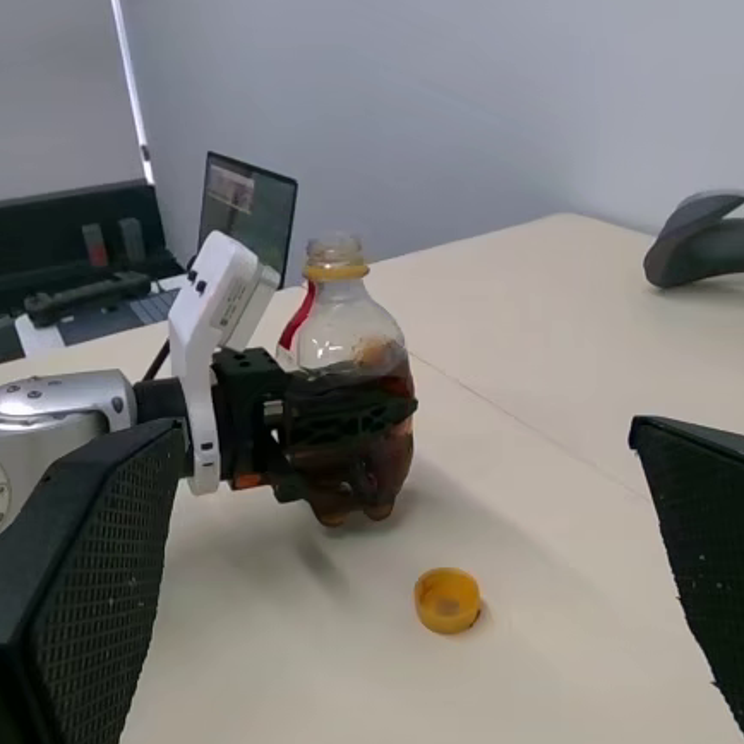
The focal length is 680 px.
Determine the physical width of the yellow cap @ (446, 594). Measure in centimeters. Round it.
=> 3 centimeters
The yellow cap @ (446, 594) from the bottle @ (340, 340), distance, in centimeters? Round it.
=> 13 centimeters
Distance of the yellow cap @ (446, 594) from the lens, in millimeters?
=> 320 millimeters
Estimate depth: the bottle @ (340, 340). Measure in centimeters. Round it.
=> 32 centimeters
